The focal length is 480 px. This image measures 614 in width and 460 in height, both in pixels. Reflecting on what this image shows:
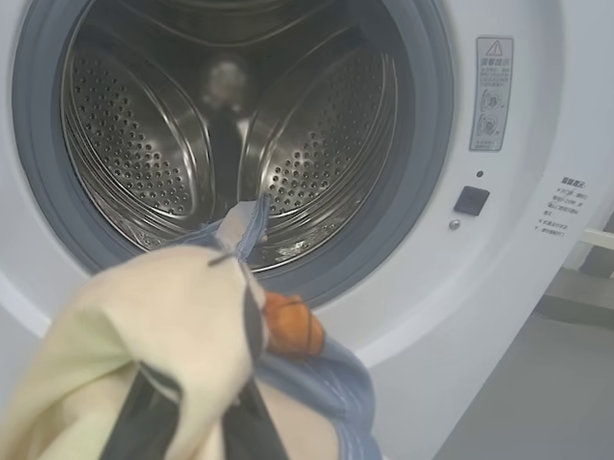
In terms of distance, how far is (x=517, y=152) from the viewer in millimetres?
416

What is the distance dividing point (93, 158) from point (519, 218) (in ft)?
1.260

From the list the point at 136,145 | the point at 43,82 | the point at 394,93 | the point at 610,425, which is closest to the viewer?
the point at 43,82

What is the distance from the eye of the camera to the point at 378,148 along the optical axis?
1.443ft

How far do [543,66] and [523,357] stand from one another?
95.4 cm

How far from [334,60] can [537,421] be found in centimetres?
83.2

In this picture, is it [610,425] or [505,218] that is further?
[610,425]

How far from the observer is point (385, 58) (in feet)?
1.328

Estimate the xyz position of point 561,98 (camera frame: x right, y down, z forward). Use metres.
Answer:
(0.178, -0.094, 0.387)

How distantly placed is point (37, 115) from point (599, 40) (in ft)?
1.330

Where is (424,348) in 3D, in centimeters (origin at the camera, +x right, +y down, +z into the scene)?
(10.7, 11.1, 46.8)

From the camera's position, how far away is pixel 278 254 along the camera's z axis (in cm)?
49.7

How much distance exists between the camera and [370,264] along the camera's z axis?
0.442 m

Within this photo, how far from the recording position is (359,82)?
17.53 inches

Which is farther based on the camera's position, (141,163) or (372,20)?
(141,163)

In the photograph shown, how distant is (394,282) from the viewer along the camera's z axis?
45.4 cm

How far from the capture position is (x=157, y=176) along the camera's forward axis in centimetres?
52.6
